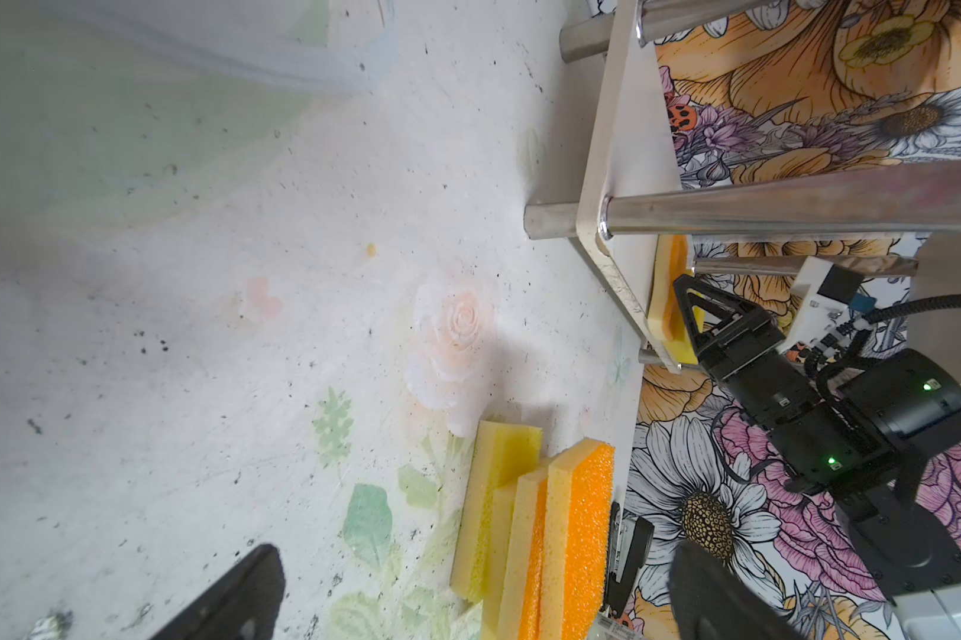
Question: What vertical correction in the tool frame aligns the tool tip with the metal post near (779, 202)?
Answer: 5.2 cm up.

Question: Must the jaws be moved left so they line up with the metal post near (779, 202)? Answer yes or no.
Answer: No.

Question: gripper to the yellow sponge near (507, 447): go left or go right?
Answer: Right.

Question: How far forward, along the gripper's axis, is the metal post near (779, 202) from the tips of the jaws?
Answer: 17.6 cm.

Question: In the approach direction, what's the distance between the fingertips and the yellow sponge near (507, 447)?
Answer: 16.4 cm.

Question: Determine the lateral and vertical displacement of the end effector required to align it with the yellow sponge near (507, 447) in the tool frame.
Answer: 1.9 cm right, 10.5 cm down.

